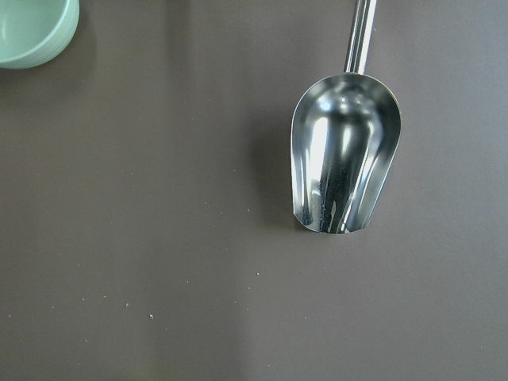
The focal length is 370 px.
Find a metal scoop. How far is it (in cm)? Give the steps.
Position in the image: (346, 118)
Endpoints: (293, 116), (399, 116)
Span in the image = 399 − 293 = 106 px
True span ≈ 9.2 cm
Depth = focal length × true span / span in the image = 370 × 9.2 / 106 = 32.1 cm
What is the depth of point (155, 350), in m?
0.36
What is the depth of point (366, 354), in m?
0.34
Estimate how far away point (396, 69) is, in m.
0.37
